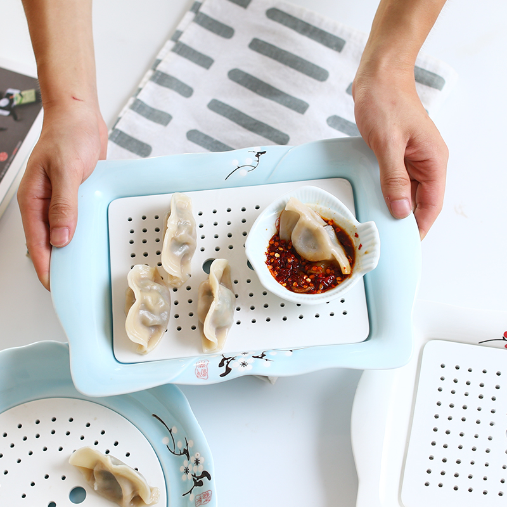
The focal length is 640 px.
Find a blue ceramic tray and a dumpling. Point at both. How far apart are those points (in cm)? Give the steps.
Blue ceramic tray: at (218, 173), depth ≈ 58.4 cm
Dumpling: at (215, 306), depth ≈ 53.4 cm
Offset in the image plane ≈ 11.7 cm
Depth offset = 58.4 − 53.4 = 5.0 cm
Total distance = √(offset in the image plane² + depth offset²) = √(11.7² + 5.0²) = 12.7 cm
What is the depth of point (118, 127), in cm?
73.6
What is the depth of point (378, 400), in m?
0.59
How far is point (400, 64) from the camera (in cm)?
61.1
